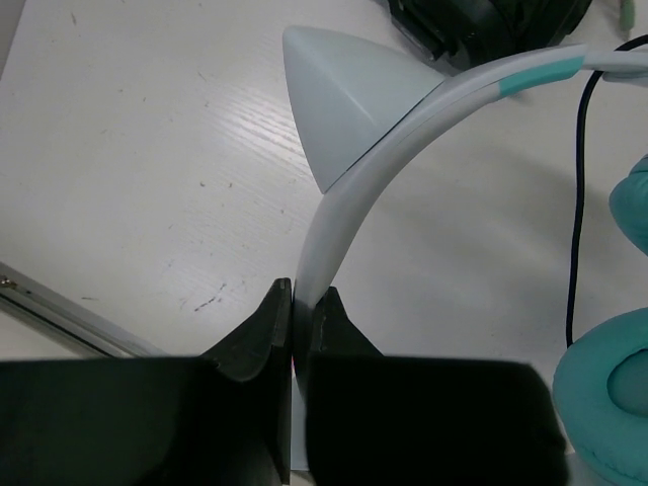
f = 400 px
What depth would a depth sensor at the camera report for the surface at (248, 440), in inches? ~2.4 inches
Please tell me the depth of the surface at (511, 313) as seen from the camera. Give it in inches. ~13.1 inches
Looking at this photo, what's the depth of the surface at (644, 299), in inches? ~12.5 inches
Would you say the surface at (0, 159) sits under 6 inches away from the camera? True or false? false
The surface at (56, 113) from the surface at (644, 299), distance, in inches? ~20.9 inches
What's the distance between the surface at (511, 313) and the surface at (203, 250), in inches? ~10.8 inches
